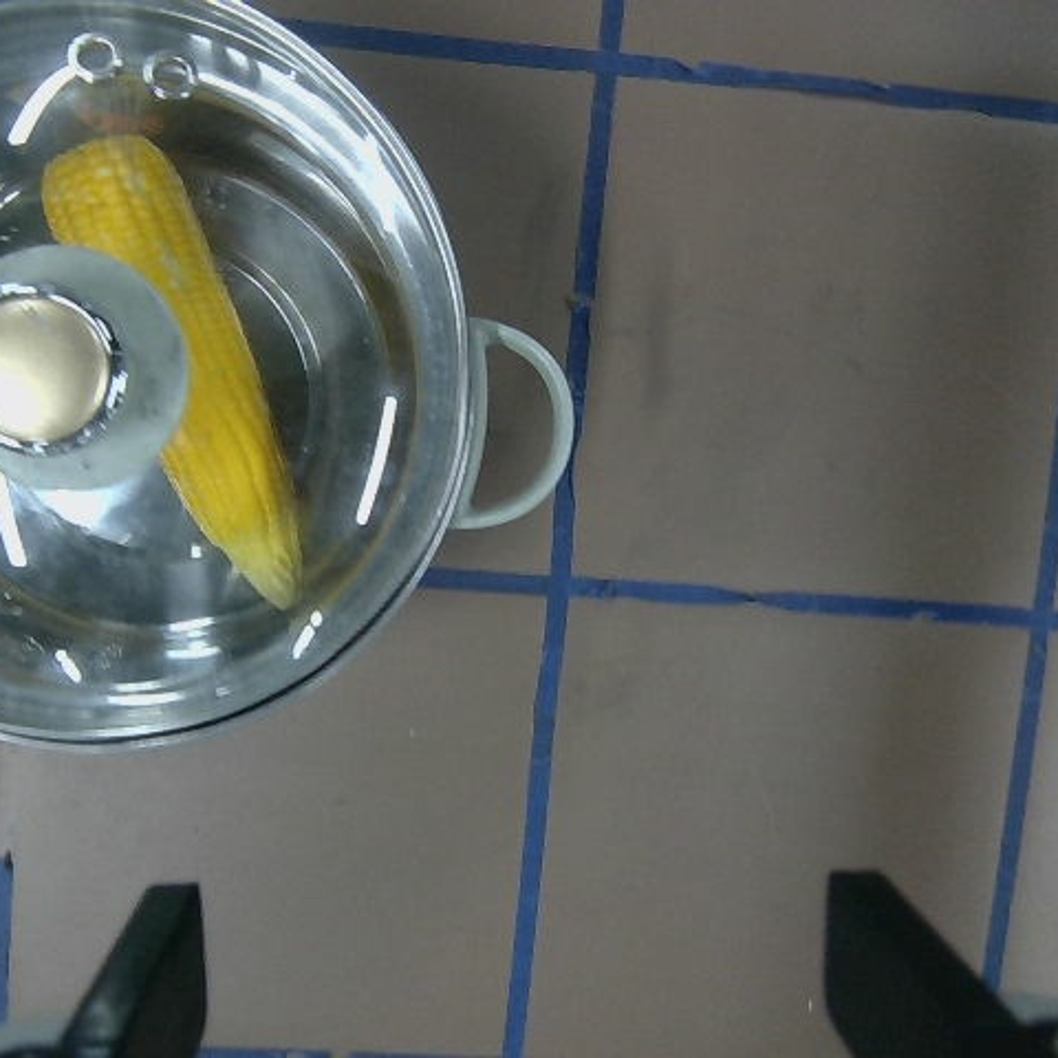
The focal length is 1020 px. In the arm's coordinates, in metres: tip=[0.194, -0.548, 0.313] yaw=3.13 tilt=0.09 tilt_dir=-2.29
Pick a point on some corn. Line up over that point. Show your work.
Corn: pixel (111, 192)
Where the gripper would land: (423, 636)
Gap right in the image: about -0.111 m
Gap up in the image: about 0.173 m
Image right, in the arm's axes = (cos(yaw), sin(yaw)) = (cos(3.13), sin(3.13)) = (-1.000, 0.012)
Image up, in the arm's axes = (-sin(yaw), cos(yaw)) = (-0.012, -1.000)
Move = gap right * image right + gap up * image up = -0.111 * (-1.000, 0.012) + 0.173 * (-0.012, -1.000) = (0.109, -0.174) m
Goal = tip + move = (0.194, -0.548) + (0.109, -0.174) = (0.303, -0.722) m
Distance to move = sqrt(0.109^2 + (-0.174)^2) = 0.205 m
Lined up before moving (within 0.02 m)? 0.205 >= 0.02, so no
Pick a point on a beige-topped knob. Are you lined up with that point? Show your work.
Beige-topped knob: pixel (34, 358)
Where the gripper would land: (423, 636)
Gap right in the image: about -0.108 m
Gap up in the image: about 0.102 m
Image right, in the arm's axes = (cos(yaw), sin(yaw)) = (cos(3.13), sin(3.13)) = (-1.000, 0.012)
Image up, in the arm's axes = (-sin(yaw), cos(yaw)) = (-0.012, -1.000)
Move = gap right * image right + gap up * image up = -0.108 * (-1.000, 0.012) + 0.102 * (-0.012, -1.000) = (0.107, -0.103) m
Goal = tip + move = (0.194, -0.548) + (0.107, -0.103) = (0.301, -0.651) m
Distance to move = sqrt(0.107^2 + (-0.103)^2) = 0.149 m
Lined up (within 0.02 m)? 0.149 >= 0.02, so no
